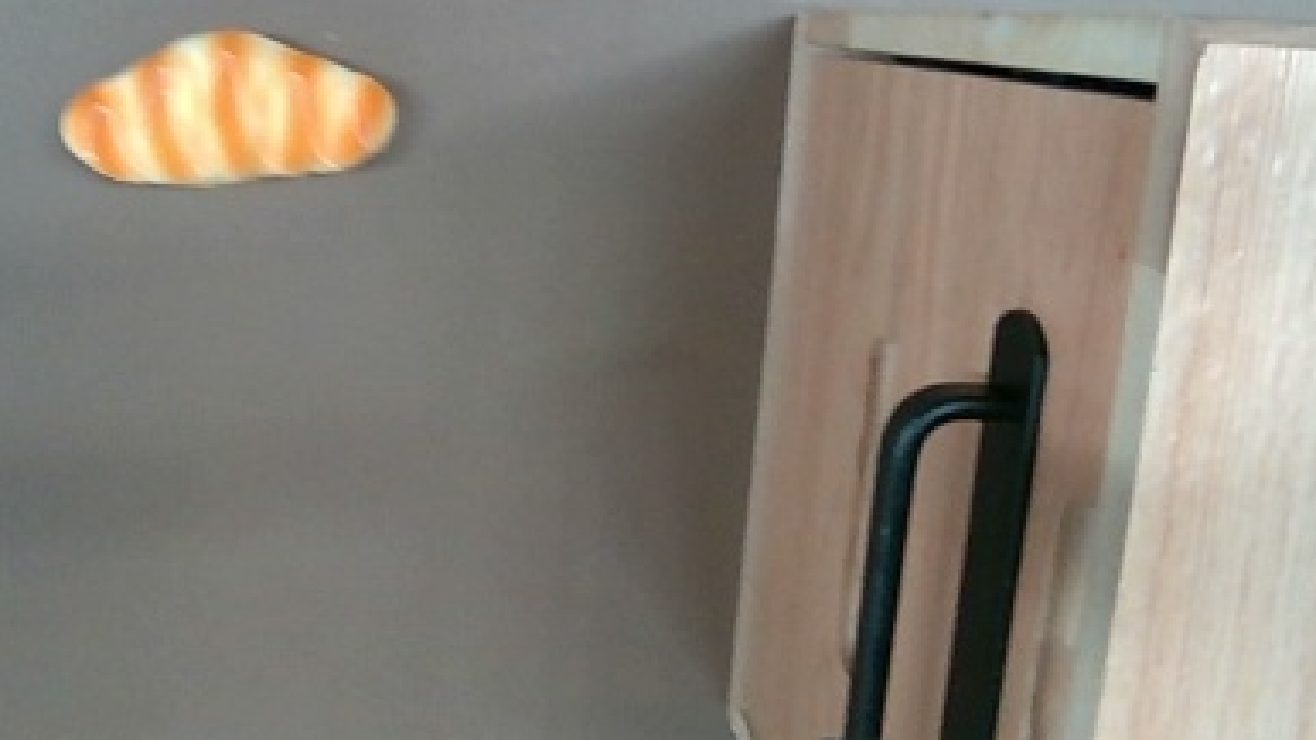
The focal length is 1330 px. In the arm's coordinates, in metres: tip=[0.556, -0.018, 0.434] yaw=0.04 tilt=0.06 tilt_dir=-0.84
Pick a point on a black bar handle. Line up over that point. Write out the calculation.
Black bar handle: at (1004, 400)
Going straight down, the gripper lands at: (447, 194)
Gap right in the picture ≈ 0.142 m
Gap up in the picture ≈ -0.016 m
Picture right, in the arm's axes = (cos(yaw), sin(yaw)) = (cos(0.04), sin(0.04)) = (0.999, 0.040)
Picture up, in the arm's axes = (-sin(yaw), cos(yaw)) = (-0.040, 0.999)
Move = gap right × picture right + gap up × picture up = 0.142 × (0.999, 0.040) + (-0.016) × (-0.040, 0.999) = (0.142, -0.010) m
New position = tip + move = (0.556, -0.018) + (0.142, -0.010) = (0.698, -0.028) m
Distance to move = √(0.142² + (-0.010)²) = 0.142 m
Lined up before moving (within 0.02 m)? 0.142 ≥ 0.02, so no
